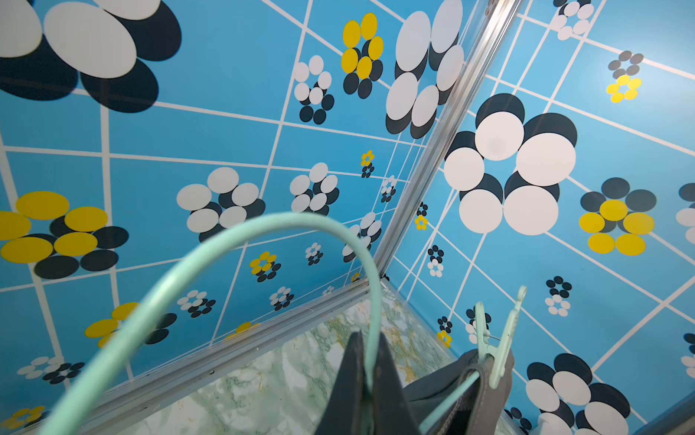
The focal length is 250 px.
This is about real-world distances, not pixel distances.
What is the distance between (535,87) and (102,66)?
0.61m

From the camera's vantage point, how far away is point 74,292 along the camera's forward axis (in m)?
0.29

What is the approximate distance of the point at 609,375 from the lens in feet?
1.37

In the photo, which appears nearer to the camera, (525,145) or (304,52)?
(304,52)

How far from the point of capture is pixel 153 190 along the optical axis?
282 millimetres

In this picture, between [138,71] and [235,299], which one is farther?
[235,299]

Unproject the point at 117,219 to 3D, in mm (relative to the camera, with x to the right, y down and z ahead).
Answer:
(-240, 1, 278)

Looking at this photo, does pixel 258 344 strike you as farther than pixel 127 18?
Yes

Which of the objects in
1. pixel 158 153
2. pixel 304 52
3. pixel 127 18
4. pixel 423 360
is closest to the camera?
pixel 127 18

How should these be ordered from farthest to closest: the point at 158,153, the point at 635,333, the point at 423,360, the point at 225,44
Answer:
the point at 423,360
the point at 635,333
the point at 158,153
the point at 225,44

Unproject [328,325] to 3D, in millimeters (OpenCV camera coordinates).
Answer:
(-37, 214, 545)

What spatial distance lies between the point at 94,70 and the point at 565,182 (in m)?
0.64

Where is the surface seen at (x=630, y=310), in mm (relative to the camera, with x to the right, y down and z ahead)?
(467, 144, 389)

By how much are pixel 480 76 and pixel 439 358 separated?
58.1cm

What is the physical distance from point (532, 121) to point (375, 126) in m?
0.30

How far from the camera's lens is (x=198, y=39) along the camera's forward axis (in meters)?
0.23

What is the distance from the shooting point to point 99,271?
298 millimetres

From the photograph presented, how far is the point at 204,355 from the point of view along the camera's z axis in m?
0.46

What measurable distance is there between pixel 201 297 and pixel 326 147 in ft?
0.97

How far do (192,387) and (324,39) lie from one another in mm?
496

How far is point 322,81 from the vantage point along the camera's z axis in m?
0.32

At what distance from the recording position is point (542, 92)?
430 mm

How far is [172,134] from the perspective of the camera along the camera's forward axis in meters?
0.26
